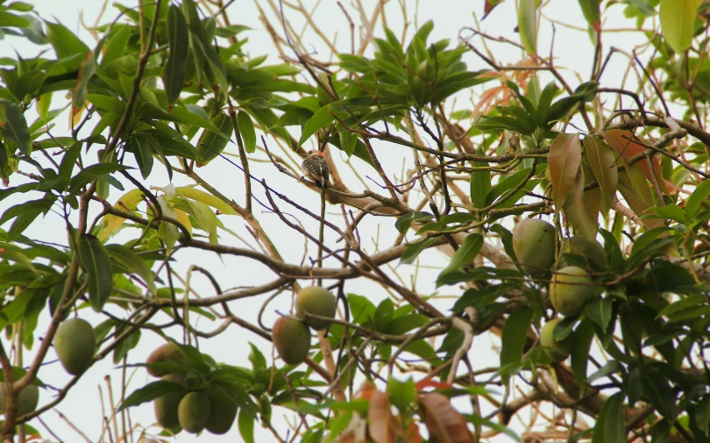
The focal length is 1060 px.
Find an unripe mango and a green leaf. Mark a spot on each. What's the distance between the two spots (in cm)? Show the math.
Unripe mango: pixel (75, 345), depth ≈ 178.9 cm
Green leaf: pixel (175, 53), depth ≈ 169.0 cm
Gap in the image plane ≈ 51.2 cm
Depth gap = 178.9 - 169.0 = 9.9 cm
Total distance = sqrt(gap in the image plane^2 + depth gap^2) = sqrt(51.2^2 + 9.9^2) = 52.1 cm
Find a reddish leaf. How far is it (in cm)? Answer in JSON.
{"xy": [564, 165], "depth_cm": 174.3}
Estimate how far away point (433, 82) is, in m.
2.020
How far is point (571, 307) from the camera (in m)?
1.745
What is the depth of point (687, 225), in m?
1.795
